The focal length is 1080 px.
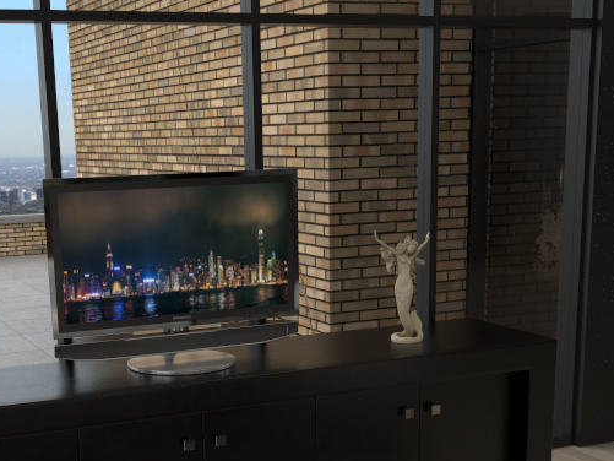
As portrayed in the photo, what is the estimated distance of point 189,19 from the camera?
14.5ft

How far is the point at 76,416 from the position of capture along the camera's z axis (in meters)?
3.56

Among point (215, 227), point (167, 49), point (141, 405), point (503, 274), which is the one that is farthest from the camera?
point (503, 274)

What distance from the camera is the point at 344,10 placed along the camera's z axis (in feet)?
15.7

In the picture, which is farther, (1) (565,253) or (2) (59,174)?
(1) (565,253)

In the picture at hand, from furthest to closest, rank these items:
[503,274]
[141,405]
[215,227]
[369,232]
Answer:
[503,274], [369,232], [215,227], [141,405]

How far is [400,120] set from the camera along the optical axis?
4.96 meters

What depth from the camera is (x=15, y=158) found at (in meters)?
4.20

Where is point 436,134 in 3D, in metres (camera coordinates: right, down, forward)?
(0.57, -0.41, 4.98)

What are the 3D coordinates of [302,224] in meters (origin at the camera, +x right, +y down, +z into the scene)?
(-0.02, -0.02, 4.78)

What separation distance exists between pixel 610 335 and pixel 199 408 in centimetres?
255

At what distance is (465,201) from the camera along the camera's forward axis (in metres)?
5.14

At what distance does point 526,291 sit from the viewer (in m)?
5.34

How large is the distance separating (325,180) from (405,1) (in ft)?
2.74

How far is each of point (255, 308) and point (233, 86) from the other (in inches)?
38.6

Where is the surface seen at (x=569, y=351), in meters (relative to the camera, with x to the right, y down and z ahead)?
(1.31, 0.61, 5.48)

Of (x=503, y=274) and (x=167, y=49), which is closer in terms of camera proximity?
(x=167, y=49)

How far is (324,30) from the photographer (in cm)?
476

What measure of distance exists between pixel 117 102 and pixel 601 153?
7.70 feet

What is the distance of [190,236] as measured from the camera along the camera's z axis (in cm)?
403

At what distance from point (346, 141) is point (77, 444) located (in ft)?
6.18

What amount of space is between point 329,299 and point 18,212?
143 centimetres
